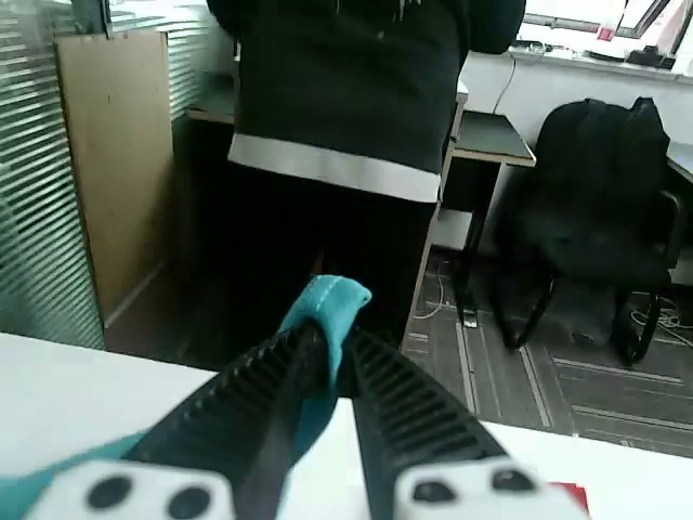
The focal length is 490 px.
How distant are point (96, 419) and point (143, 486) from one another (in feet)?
1.69

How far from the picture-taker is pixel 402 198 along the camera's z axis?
2.755 ft

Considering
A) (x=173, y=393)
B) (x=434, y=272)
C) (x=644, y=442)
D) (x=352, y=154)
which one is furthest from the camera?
(x=434, y=272)

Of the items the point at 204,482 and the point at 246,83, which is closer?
the point at 204,482

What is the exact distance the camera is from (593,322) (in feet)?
6.80

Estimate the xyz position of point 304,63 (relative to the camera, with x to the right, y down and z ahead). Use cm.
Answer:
(-8.2, -30.9, 76.7)

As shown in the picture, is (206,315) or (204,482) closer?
(204,482)

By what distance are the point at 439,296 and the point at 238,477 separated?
2.07m

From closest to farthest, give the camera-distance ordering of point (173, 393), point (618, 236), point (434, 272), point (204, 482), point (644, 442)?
point (204, 482) → point (173, 393) → point (644, 442) → point (618, 236) → point (434, 272)

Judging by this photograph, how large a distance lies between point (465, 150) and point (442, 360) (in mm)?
739

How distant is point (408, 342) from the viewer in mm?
1820

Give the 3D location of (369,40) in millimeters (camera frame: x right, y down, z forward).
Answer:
(19, -336, 748)

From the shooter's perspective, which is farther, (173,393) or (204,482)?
(173,393)

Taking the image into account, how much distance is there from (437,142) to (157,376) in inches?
22.21

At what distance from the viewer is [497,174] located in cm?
201.7

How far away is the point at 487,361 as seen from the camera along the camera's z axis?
178.6cm

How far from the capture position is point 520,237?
6.248ft

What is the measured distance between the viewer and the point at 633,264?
170.3 cm

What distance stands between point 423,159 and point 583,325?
5.070 ft

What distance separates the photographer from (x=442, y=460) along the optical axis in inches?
3.30

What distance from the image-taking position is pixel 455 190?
2.05 meters

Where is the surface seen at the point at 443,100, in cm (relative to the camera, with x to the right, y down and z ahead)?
(14.3, -26.5, 80.9)

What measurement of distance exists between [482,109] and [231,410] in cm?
221.8
